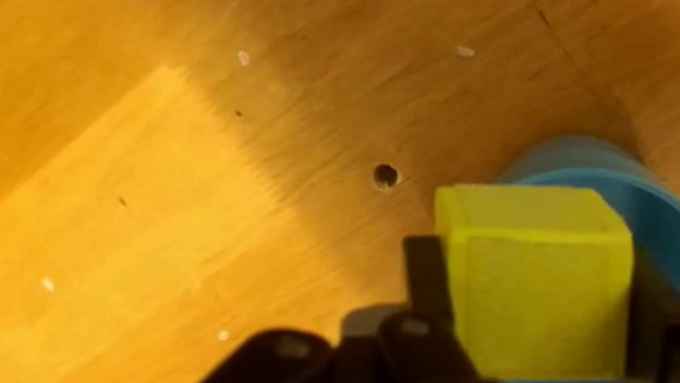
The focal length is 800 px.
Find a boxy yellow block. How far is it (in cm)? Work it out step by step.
Pixel: (538, 239)
Edge pixels: (449, 283), (630, 283)
Size in the image = 630 - 449 = 181 px
True size ≈ 3.4 cm
Distance = focal length × true size / size in the image = 800 × 3.4 / 181 = 15.0 cm
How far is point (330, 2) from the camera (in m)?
0.28
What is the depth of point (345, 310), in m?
0.32
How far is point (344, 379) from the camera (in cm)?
12.0
